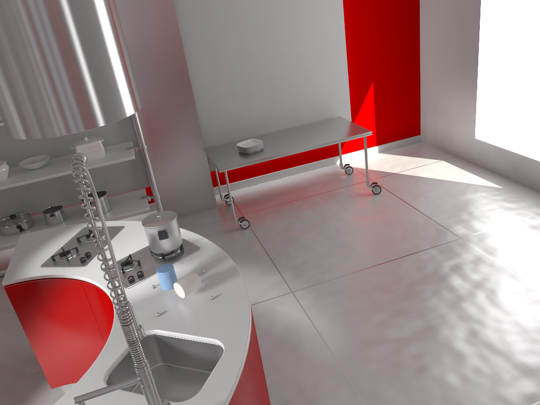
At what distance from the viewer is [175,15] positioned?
4277mm

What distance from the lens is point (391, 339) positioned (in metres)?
2.95

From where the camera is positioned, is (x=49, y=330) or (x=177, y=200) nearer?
(x=49, y=330)

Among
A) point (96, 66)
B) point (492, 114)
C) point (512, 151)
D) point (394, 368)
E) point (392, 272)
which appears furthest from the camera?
point (492, 114)

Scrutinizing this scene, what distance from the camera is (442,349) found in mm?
2813

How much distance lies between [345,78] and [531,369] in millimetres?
3437

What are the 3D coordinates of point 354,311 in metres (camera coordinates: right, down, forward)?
(0.58, 0.75, 3.24)

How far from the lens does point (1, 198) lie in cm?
446

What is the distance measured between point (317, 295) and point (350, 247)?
699 mm

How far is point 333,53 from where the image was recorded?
4.94 meters

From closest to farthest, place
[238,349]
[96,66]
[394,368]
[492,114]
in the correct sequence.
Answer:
1. [238,349]
2. [96,66]
3. [394,368]
4. [492,114]

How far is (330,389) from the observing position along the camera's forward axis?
266cm

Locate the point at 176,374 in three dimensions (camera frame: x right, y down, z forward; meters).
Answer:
(-0.39, 0.73, 1.98)

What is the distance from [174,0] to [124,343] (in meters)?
3.40

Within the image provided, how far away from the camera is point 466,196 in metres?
4.52

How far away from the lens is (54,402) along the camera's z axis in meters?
2.88

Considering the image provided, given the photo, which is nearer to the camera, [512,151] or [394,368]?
[394,368]

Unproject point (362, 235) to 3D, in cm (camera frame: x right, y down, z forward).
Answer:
(82, 29, 414)

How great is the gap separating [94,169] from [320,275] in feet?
8.23

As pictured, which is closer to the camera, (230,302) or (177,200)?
(230,302)

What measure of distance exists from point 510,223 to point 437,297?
1232 mm

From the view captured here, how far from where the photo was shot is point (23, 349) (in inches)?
133

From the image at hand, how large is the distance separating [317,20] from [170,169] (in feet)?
6.99
